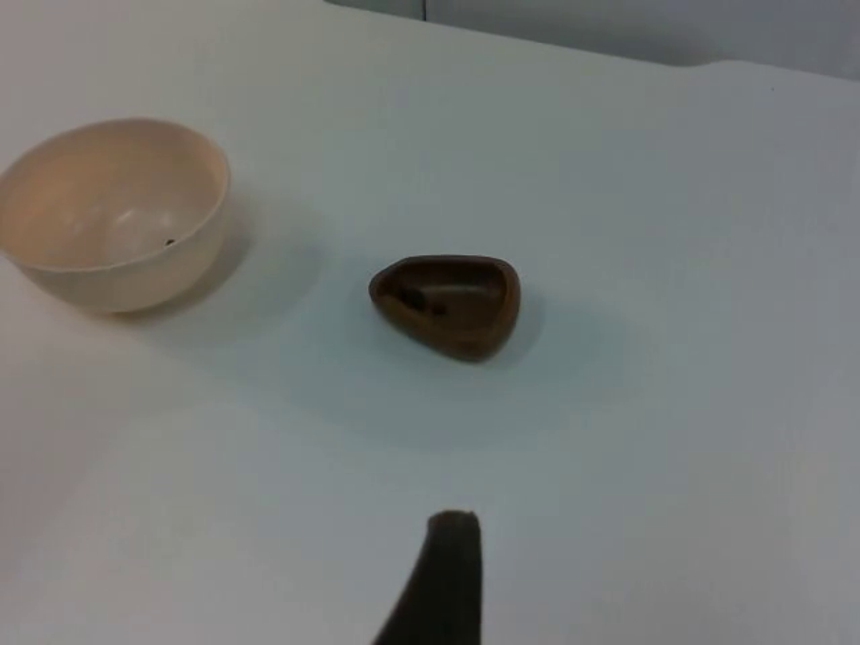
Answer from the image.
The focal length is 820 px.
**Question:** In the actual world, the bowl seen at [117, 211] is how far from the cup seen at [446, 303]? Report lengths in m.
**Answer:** ~0.24 m

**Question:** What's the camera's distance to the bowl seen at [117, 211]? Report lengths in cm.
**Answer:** That's 57 cm.

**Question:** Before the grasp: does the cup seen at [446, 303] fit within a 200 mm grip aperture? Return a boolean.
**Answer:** True

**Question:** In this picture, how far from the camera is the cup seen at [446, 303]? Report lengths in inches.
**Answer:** The camera is 20 in from the cup seen at [446, 303].

